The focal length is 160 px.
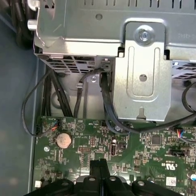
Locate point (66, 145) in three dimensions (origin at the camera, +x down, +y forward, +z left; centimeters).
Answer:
(6.2, 21.1, 4.2)

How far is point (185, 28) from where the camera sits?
0.142 m

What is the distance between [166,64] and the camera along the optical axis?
140 millimetres

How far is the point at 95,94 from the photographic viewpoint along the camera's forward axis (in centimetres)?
23.5

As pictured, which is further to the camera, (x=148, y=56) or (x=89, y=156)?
(x=89, y=156)

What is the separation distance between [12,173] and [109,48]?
159 mm

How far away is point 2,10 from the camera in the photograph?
4.94 inches

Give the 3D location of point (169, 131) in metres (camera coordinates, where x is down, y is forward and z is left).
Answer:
(0.044, 0.219, -0.095)

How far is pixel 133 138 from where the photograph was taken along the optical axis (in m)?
0.218

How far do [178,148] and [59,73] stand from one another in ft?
0.631

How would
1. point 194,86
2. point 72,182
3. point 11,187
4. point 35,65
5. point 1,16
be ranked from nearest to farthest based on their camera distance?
point 72,182 < point 1,16 < point 11,187 < point 35,65 < point 194,86

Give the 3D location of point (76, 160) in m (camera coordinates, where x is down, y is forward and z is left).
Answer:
(0.084, 0.216, 0.029)

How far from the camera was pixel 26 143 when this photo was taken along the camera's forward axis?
195mm

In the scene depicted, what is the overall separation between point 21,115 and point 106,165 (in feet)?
0.351

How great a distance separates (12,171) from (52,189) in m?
0.105

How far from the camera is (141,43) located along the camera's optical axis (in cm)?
14.1

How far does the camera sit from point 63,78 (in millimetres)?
239

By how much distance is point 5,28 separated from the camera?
136mm

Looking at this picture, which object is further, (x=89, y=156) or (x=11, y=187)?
(x=89, y=156)

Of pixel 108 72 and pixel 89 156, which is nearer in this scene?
pixel 108 72

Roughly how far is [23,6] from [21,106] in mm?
100

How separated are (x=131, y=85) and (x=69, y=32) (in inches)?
2.77

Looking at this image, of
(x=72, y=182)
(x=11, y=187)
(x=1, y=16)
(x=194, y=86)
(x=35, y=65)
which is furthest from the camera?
(x=194, y=86)
